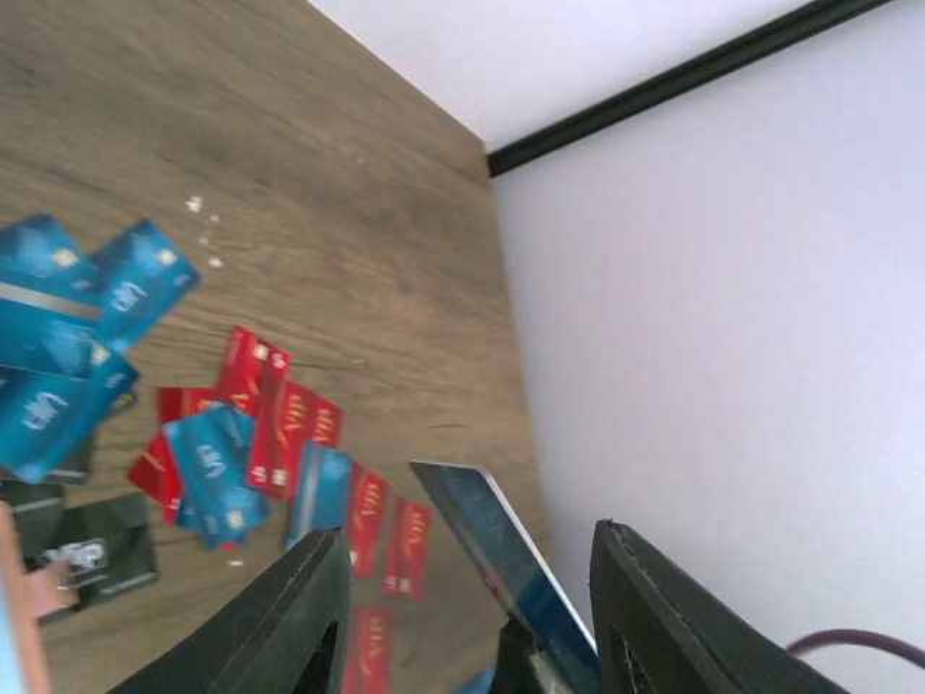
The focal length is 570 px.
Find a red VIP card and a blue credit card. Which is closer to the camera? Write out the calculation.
Red VIP card: at (406, 560), depth ≈ 51.6 cm
Blue credit card: at (146, 275), depth ≈ 36.9 cm
Depths: 36.9 < 51.6
Answer: blue credit card
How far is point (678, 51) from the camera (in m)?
0.749
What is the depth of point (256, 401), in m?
0.419
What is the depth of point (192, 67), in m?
0.442
